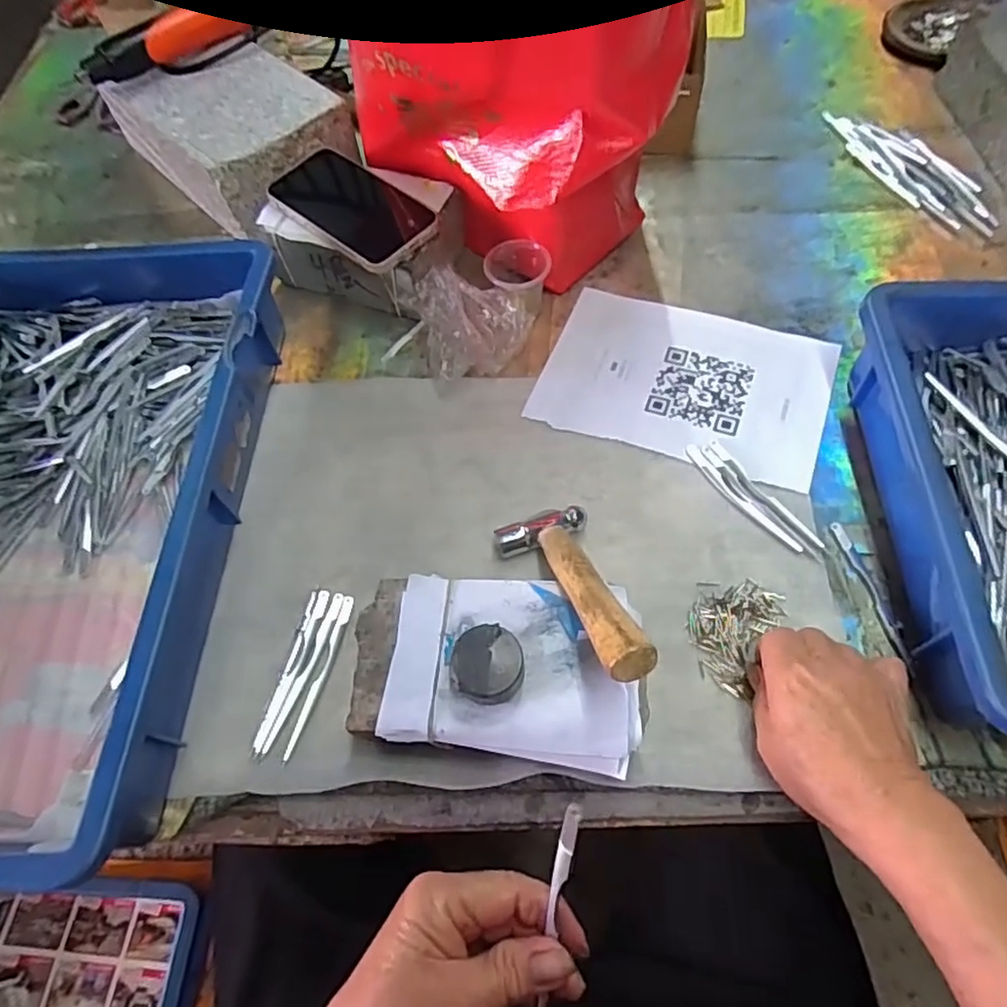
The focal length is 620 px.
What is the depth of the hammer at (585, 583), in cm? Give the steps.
Edges: (538, 513), (628, 683)
Physical size across the line of sight ~ 10.9 cm
Size in pixels = sqrt((628 - 538)**2 + (683 - 513)**2) = 192 px
Distance = focal length * physical size / size in pixels = 620 * 10.9 / 192 = 35.2 cm
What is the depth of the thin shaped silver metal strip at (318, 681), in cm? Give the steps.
Edges: (347, 595), (288, 761)
Physical size across the line of sight ~ 11.1 cm
Size in pixels = sqrt((347 - 288)**2 + (761 - 595)**2) = 176 px
Distance = focal length * physical size / size in pixels = 620 * 11.1 / 176 = 39.1 cm
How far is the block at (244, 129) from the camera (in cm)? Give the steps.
Edges: (137, 78), (259, 238)
Physical size across the line of sight ~ 19.6 cm
Size in pixels = sqrt((259 - 137)**2 + (238 - 78)**2) = 201 px
Distance = focal length * physical size / size in pixels = 620 * 19.6 / 201 = 60.5 cm
